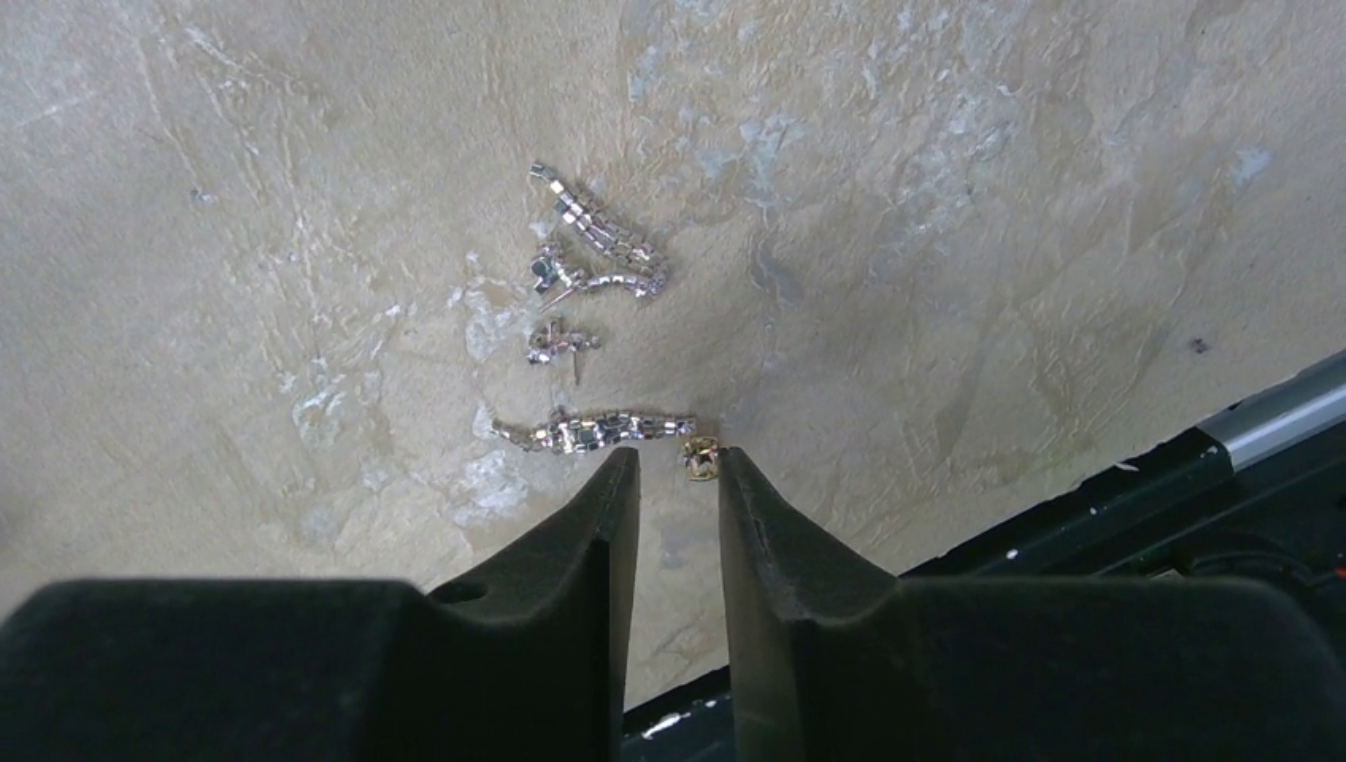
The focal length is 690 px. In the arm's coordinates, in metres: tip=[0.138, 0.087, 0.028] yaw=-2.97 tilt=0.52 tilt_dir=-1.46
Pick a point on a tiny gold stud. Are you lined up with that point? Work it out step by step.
Tiny gold stud: at (699, 456)
Going straight down, the gripper lands at: (676, 420)
Offset right in the image ≈ 0.005 m
Offset up in the image ≈ -0.010 m
Image right, in the arm's axes = (cos(yaw), sin(yaw)) = (cos(-2.97), sin(-2.97)) = (-0.985, -0.171)
Image up, in the arm's axes = (-sin(yaw), cos(yaw)) = (0.171, -0.985)
Move = offset right × image right + offset up × image up = 0.005 × (-0.985, -0.171) + (-0.010) × (0.171, -0.985) = (-0.007, 0.009) m
New position = tip + move = (0.138, 0.087) + (-0.007, 0.009) = (0.131, 0.096) m
Length of the move = √((-0.007)² + 0.009²) = 0.011 m
Lined up (within 0.02 m)? 0.011 < 0.02, so yes
